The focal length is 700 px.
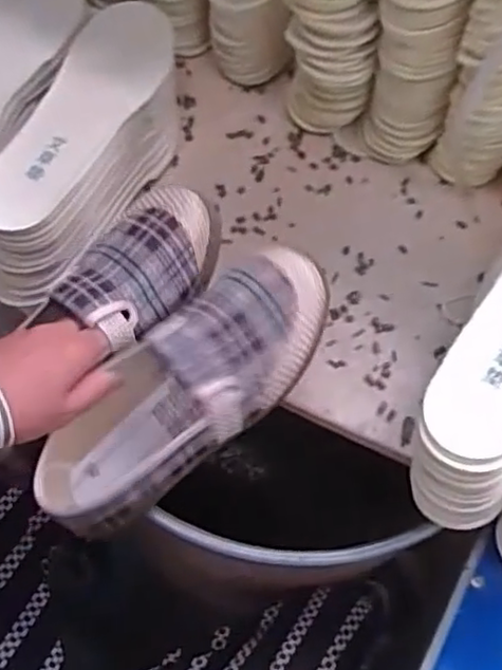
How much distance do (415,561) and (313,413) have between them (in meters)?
0.572

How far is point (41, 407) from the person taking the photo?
0.418 metres

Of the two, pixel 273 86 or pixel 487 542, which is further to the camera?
pixel 273 86

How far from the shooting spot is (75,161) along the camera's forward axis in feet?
1.779

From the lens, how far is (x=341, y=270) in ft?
1.899

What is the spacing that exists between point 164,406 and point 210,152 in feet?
0.808

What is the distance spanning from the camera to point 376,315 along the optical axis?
561 millimetres

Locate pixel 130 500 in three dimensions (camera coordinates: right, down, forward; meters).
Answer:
(-0.079, 0.108, 0.451)

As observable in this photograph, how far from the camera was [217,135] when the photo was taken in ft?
2.096

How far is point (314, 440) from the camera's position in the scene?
44.38 inches

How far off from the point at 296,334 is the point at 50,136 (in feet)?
0.816

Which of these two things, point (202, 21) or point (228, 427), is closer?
point (228, 427)

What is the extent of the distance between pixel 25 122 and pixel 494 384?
1.293 feet

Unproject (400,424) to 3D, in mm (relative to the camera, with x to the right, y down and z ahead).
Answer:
(110, 67, 519)

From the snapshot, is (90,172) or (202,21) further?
(202,21)

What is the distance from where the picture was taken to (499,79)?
1.594ft

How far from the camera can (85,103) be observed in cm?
55.3

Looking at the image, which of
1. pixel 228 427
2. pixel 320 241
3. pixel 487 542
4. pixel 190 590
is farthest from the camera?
pixel 190 590

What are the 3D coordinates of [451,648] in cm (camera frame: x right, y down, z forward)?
(14.1, 22.0, 48.1)

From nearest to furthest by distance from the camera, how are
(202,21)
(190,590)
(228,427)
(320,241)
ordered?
(228,427) → (320,241) → (202,21) → (190,590)

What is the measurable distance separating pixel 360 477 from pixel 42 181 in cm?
74.6

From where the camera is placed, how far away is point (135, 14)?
60.2 centimetres

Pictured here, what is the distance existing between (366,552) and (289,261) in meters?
0.213
